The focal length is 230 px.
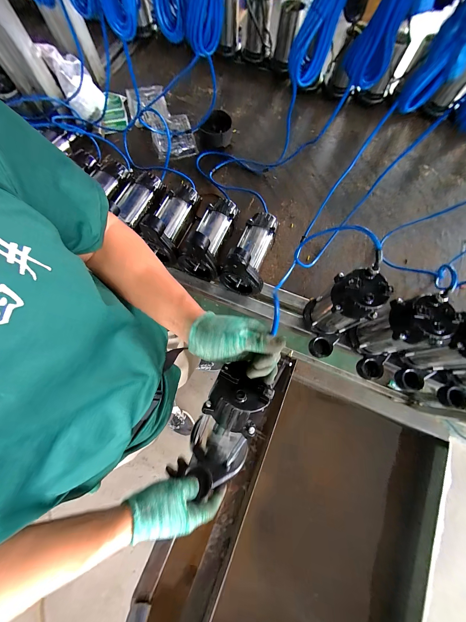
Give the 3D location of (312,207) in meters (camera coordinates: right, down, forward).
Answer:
(0.272, -0.352, 0.780)

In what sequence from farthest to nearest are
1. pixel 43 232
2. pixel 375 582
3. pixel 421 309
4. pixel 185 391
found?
pixel 185 391 > pixel 375 582 > pixel 421 309 > pixel 43 232

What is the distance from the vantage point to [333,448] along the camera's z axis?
2.556 feet

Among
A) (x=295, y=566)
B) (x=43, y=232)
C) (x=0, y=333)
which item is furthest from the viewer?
(x=295, y=566)

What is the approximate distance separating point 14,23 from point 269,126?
78.9 centimetres

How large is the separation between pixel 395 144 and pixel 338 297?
2.825 ft

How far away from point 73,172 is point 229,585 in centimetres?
111.6

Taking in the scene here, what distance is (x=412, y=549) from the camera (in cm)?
56.8

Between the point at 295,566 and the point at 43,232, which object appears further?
the point at 295,566

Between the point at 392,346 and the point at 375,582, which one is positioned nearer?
the point at 392,346

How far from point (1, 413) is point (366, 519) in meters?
0.915

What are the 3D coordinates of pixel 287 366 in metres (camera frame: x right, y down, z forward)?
(0.139, 0.141, 0.583)

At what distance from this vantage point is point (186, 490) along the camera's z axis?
0.369 meters

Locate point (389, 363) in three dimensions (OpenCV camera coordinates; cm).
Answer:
(43.4, 14.7, 63.5)

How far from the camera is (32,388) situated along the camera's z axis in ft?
0.620

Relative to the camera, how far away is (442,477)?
1.895 feet

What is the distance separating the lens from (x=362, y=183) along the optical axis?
0.823m

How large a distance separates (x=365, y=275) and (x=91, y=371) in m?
0.483

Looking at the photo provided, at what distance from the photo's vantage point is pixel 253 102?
37.80 inches

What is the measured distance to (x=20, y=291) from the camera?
0.602 ft

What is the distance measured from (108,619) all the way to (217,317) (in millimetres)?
1612

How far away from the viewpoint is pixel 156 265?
365mm

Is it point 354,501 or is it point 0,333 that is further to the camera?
point 354,501
